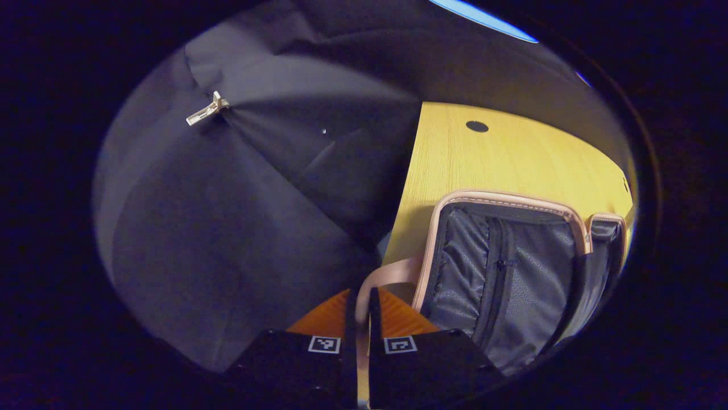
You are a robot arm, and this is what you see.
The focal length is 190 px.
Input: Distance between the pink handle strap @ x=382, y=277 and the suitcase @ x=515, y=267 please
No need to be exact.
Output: approx. 143 mm
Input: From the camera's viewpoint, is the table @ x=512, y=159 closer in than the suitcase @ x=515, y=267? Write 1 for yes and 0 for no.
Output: 0
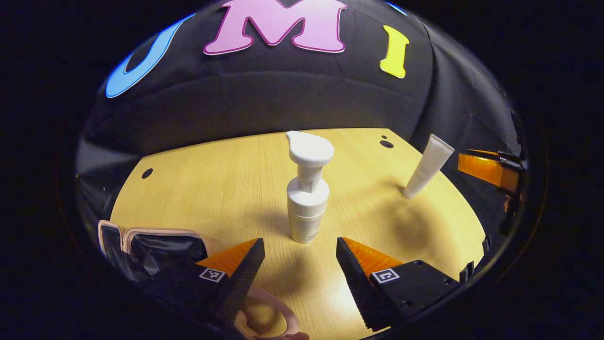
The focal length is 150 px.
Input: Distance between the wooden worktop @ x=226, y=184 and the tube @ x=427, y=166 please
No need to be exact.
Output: approx. 445 mm
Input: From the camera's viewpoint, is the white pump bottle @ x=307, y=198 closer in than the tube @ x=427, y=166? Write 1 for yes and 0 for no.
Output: 1
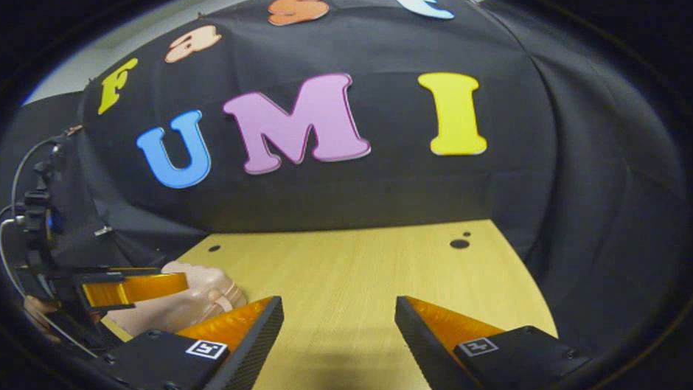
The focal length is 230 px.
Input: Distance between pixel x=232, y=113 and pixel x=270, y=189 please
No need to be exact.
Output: approx. 316 mm
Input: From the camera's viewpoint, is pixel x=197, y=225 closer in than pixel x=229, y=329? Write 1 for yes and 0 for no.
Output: 0
